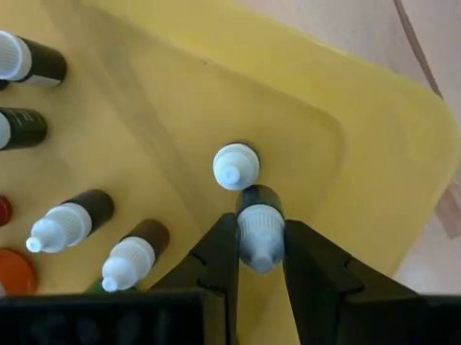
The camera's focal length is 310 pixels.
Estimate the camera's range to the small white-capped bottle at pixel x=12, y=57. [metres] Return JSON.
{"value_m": 0.116}

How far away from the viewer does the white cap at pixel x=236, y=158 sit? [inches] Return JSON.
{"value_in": 4.9}

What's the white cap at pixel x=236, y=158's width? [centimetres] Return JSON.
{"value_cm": 1.9}

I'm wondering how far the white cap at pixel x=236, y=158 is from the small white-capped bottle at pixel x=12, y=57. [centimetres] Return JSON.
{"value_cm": 9.3}

